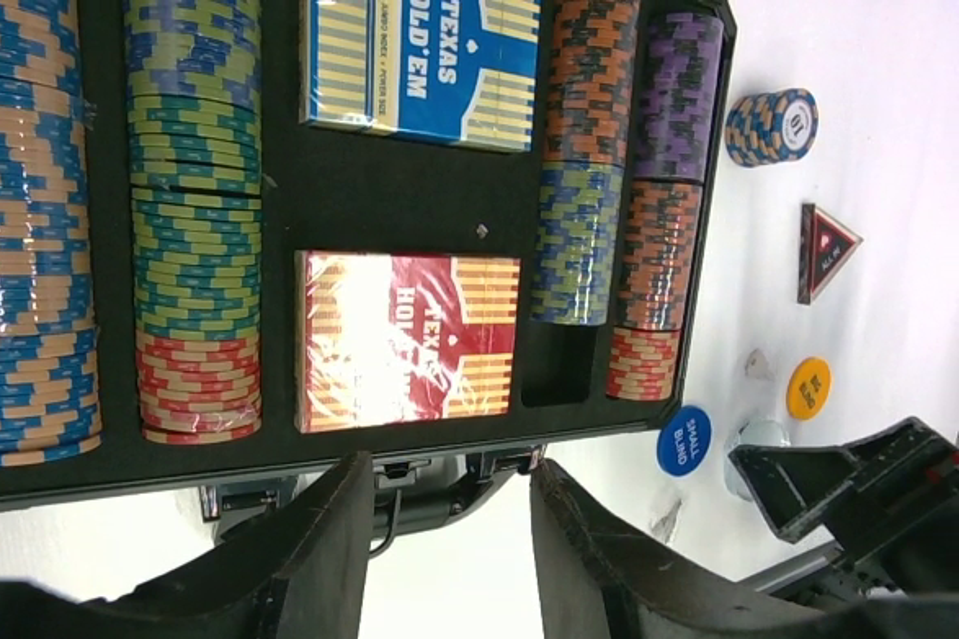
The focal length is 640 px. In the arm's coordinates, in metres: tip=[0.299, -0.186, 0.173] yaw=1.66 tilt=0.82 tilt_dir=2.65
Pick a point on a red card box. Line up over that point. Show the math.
Red card box: at (407, 365)
Spot straight below the gripper: (317, 399)
Gap right in the picture ≈ 0.036 m
Gap up in the picture ≈ 0.009 m
Picture right, in the arm's axes = (cos(yaw), sin(yaw)) = (cos(1.66), sin(1.66)) = (-0.089, 0.996)
Picture up, in the arm's axes = (-sin(yaw), cos(yaw)) = (-0.996, -0.089)
Move = gap right × picture right + gap up × picture up = 0.036 × (-0.089, 0.996) + 0.009 × (-0.996, -0.089) = (-0.012, 0.035) m
Goal = tip + move = (0.299, -0.186) + (-0.012, 0.035) = (0.287, -0.151) m
Distance to move = √((-0.012)² + 0.035²) = 0.037 m
Lined up already (within 0.02 m)? 0.037 ≥ 0.02, so no
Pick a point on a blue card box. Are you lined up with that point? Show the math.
Blue card box: at (422, 67)
Spot straight below the gripper: (317, 399)
Gap right in the picture ≈ 0.041 m
Gap up in the picture ≈ 0.114 m
Picture right, in the arm's axes = (cos(yaw), sin(yaw)) = (cos(1.66), sin(1.66)) = (-0.089, 0.996)
Picture up, in the arm's axes = (-sin(yaw), cos(yaw)) = (-0.996, -0.089)
Move = gap right × picture right + gap up × picture up = 0.041 × (-0.089, 0.996) + 0.114 × (-0.996, -0.089) = (-0.117, 0.031) m
Goal = tip + move = (0.299, -0.186) + (-0.117, 0.031) = (0.182, -0.155) m
Distance to move = √((-0.117)² + 0.031²) = 0.121 m
Lined up (within 0.02 m)? 0.121 ≥ 0.02, so no
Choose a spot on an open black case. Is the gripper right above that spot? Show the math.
Open black case: at (405, 196)
Spot straight below the gripper: (317, 399)
Gap right in the picture ≈ 0.040 m
Gap up in the picture ≈ 0.072 m
Picture right, in the arm's axes = (cos(yaw), sin(yaw)) = (cos(1.66), sin(1.66)) = (-0.089, 0.996)
Picture up, in the arm's axes = (-sin(yaw), cos(yaw)) = (-0.996, -0.089)
Move = gap right × picture right + gap up × picture up = 0.040 × (-0.089, 0.996) + 0.072 × (-0.996, -0.089) = (-0.075, 0.033) m
Goal = tip + move = (0.299, -0.186) + (-0.075, 0.033) = (0.224, -0.153) m
Distance to move = √((-0.075)² + 0.033²) = 0.082 m
Lined up (within 0.02 m)? 0.082 ≥ 0.02, so no
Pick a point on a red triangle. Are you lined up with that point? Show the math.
Red triangle: at (829, 249)
Spot straight below the gripper: (317, 399)
Gap right in the picture ≈ 0.395 m
Gap up in the picture ≈ 0.054 m
Picture right, in the arm's axes = (cos(yaw), sin(yaw)) = (cos(1.66), sin(1.66)) = (-0.089, 0.996)
Picture up, in the arm's axes = (-sin(yaw), cos(yaw)) = (-0.996, -0.089)
Move = gap right × picture right + gap up × picture up = 0.395 × (-0.089, 0.996) + 0.054 × (-0.996, -0.089) = (-0.089, 0.389) m
Goal = tip + move = (0.299, -0.186) + (-0.089, 0.389) = (0.210, 0.203) m
Distance to move = √((-0.089)² + 0.389²) = 0.399 m
Lined up (within 0.02 m)? 0.399 ≥ 0.02, so no
